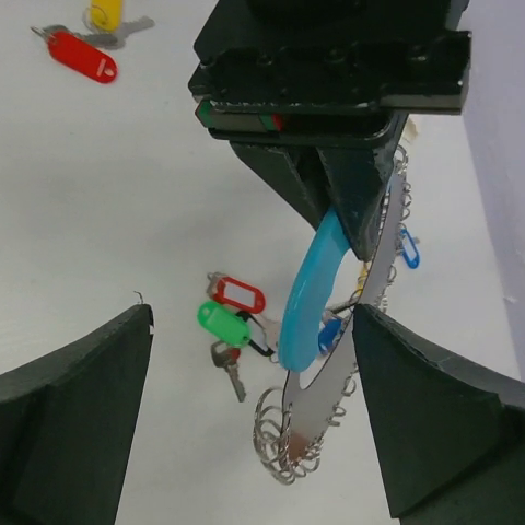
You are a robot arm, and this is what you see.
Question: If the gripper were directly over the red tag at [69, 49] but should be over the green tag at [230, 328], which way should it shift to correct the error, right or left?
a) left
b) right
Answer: b

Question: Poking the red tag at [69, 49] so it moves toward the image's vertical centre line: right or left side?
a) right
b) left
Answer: b

